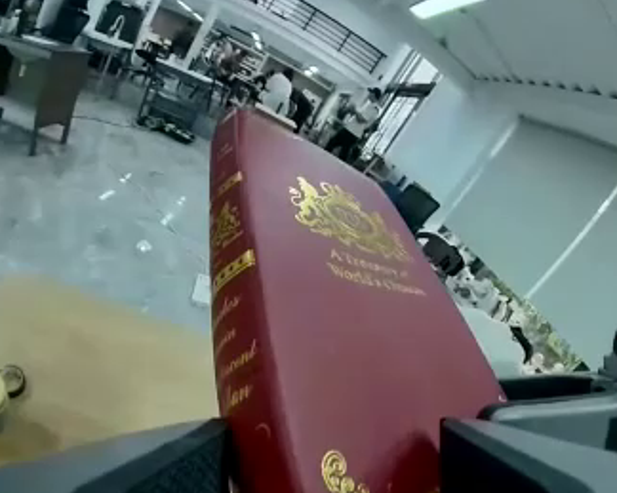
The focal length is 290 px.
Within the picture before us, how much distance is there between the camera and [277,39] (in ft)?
19.474

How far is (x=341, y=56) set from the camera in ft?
19.789

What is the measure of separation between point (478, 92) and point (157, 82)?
4454 mm

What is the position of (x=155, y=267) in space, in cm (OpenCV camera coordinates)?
(-80.4, 9.5, 142.9)

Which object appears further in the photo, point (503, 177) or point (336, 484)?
point (503, 177)

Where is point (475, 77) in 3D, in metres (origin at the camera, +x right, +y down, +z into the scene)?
(2.413, -2.629, 3.645)

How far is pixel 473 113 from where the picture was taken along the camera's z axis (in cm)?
362.6

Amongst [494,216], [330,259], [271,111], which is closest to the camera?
[330,259]

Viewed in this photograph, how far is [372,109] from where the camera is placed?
14.835 feet

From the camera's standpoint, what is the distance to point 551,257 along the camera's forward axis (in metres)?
2.125

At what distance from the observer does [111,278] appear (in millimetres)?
1214

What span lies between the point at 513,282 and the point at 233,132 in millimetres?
3084

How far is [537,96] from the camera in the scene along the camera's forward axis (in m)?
2.545

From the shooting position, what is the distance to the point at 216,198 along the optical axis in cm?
12.1

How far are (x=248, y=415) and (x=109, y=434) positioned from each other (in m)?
0.526

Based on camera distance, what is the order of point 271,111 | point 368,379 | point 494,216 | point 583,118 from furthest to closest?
point 271,111, point 494,216, point 583,118, point 368,379

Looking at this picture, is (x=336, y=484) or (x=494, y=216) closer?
(x=336, y=484)

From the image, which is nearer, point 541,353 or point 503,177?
point 541,353

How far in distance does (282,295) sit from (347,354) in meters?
0.029

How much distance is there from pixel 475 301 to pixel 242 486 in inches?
114.10

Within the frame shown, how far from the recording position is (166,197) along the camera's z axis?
2.070 metres

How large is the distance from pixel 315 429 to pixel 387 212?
124mm

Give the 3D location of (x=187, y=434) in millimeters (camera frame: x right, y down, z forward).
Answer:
(-32, 46, 61)
